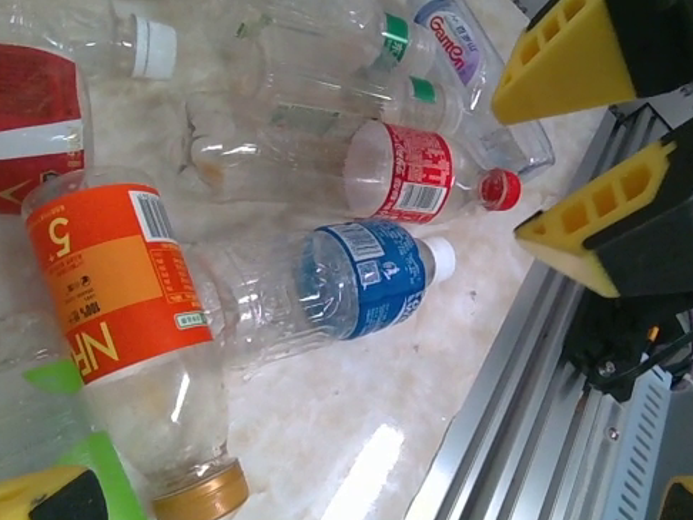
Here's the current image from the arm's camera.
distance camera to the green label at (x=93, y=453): 20.5 cm
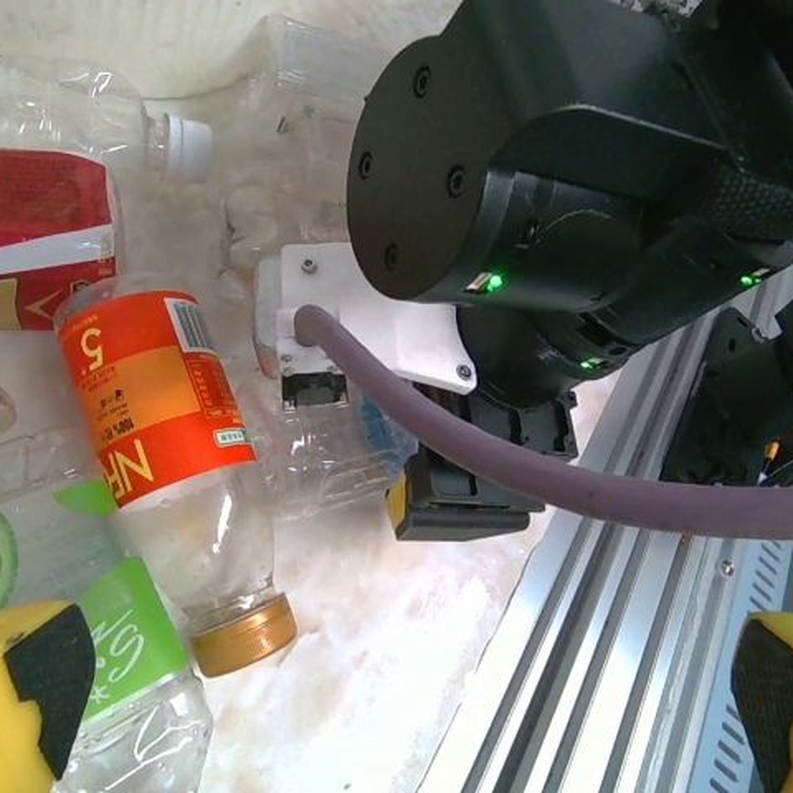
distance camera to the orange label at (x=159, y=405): 24.3 cm
